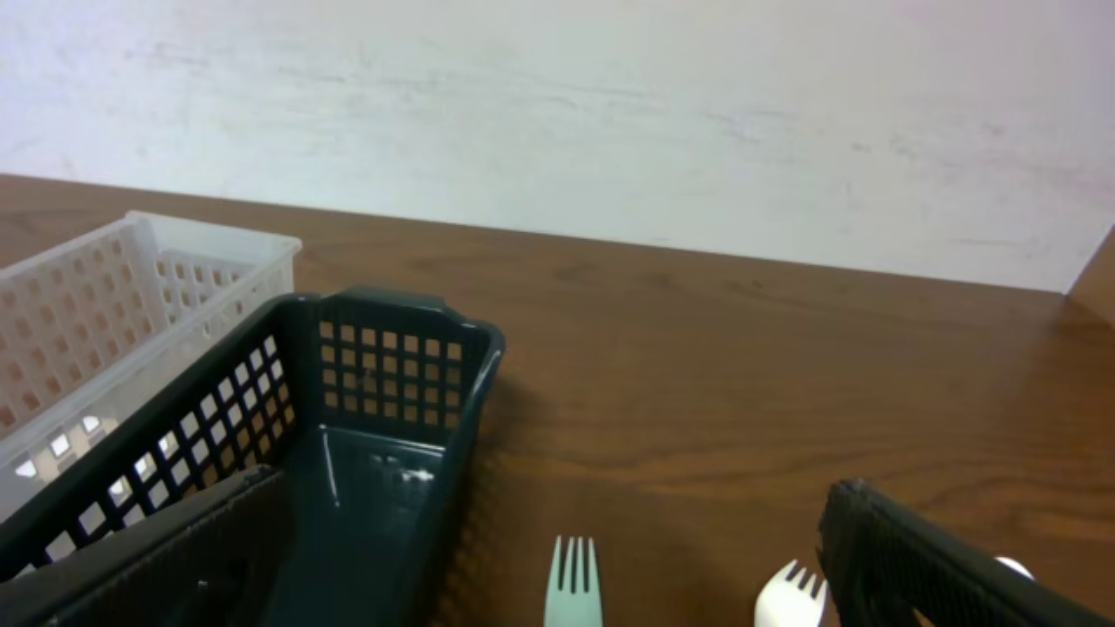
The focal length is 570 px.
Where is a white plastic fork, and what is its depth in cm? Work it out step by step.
Pixel: (567, 600)
Edges: (549, 581), (598, 581)
Apparent size = 598 - 549 = 49 px
Actual size ≈ 2.3 cm
Distance = focal length · actual size / apparent size = 570 · 2.3 / 49 = 26.8 cm
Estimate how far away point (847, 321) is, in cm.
51.7
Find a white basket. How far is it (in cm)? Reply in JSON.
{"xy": [122, 303], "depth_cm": 35.7}
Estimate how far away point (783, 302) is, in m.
0.539
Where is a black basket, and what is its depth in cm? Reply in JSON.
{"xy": [335, 394], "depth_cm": 33.1}
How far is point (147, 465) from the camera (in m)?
0.248
